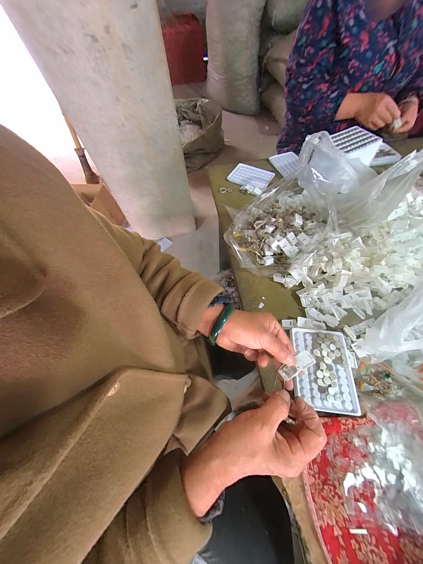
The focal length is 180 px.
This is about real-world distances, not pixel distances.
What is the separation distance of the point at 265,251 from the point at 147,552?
0.463m

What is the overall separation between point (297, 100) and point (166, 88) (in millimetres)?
484

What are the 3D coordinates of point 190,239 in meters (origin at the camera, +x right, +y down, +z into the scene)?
(-0.155, -0.319, 1.394)

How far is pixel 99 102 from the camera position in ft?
2.223

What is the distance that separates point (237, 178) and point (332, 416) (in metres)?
0.638

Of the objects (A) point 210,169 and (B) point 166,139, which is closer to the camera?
(A) point 210,169

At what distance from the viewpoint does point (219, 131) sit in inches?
67.08

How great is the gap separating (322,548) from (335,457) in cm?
9.5

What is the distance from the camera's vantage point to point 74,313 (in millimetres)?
163

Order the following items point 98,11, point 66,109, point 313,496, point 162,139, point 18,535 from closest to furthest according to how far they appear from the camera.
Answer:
point 18,535
point 313,496
point 98,11
point 66,109
point 162,139

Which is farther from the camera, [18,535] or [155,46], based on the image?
[155,46]

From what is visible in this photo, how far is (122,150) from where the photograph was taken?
83.2cm

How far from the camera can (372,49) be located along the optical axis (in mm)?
577

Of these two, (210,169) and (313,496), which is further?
(210,169)

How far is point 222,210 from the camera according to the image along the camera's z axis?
52.5 centimetres

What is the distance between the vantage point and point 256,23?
4.221 ft

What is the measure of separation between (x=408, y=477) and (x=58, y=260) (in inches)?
19.27

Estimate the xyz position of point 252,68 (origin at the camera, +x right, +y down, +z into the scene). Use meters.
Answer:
(0.349, -1.816, 1.569)

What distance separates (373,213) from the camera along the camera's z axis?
36.0 centimetres

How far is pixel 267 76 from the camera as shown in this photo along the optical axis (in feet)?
5.351

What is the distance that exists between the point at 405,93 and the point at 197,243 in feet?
3.787

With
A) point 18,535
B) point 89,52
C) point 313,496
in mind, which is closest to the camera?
point 18,535

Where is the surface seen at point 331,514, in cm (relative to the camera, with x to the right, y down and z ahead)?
(15.8, 30.6, 24.3)
